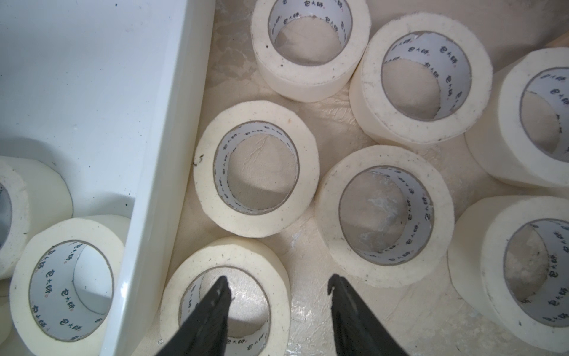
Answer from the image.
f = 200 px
**Question:** In the camera's view, which way, left or right, should the masking tape roll at (504, 310) be pushed to move it toward the gripper?
**Answer:** left

**Question:** Scanning the photo bottom row first and moving up, which gets encountered later, the removed roll at (431, 40) or the masking tape roll at (504, 310)?
**Answer:** the removed roll

**Question:** If a hook dragged the masking tape roll at (504, 310) horizontally until it lined up with the picture's centre, would it move right or left?
**Answer:** left

**Question:** If the gripper sweeps from the far left of the camera view to the far right, does it pass the removed roll at (431, 40) after or before passing its current position?
**Answer:** after

**Question:** The removed roll at (431, 40) never gets reached by a sideways scan starting at the image centre if the scan goes which way, right or left?
**Answer:** left

